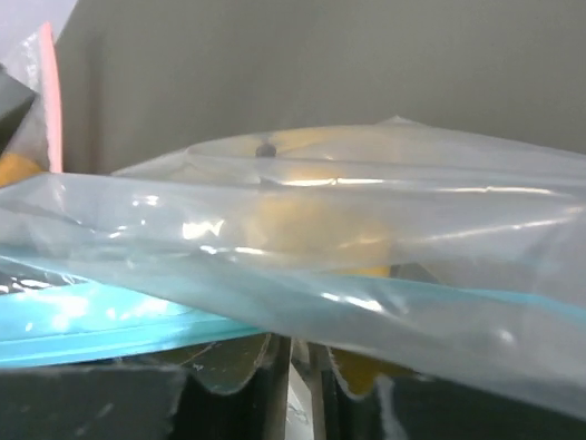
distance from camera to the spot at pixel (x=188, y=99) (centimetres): 29.0
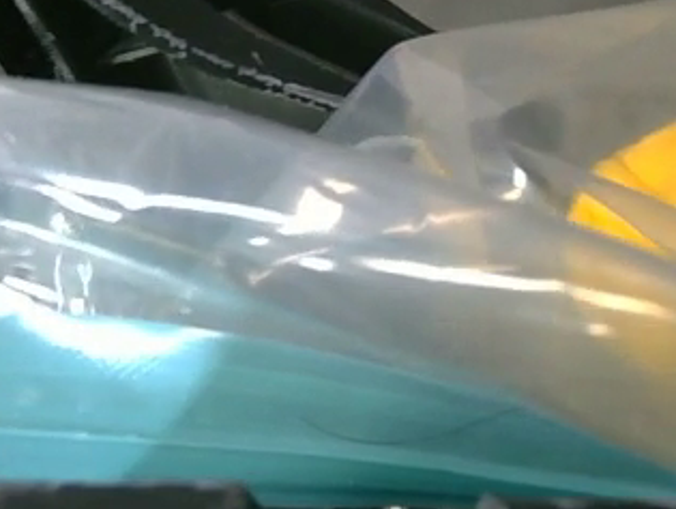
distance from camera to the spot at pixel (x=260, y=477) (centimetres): 8.1
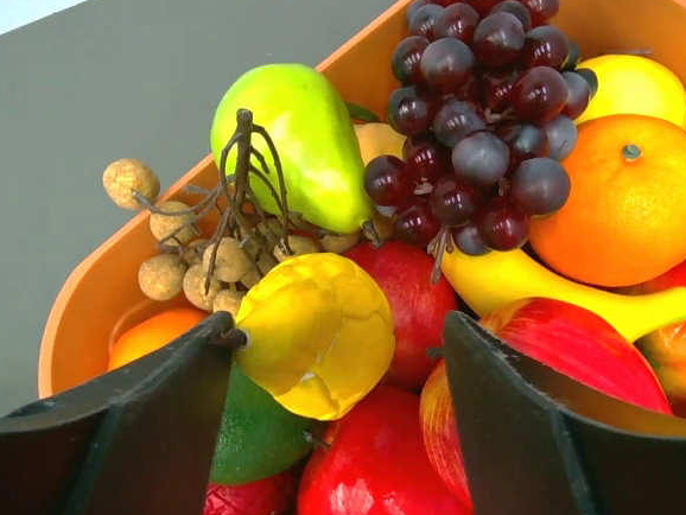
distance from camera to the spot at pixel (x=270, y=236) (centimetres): 22.8
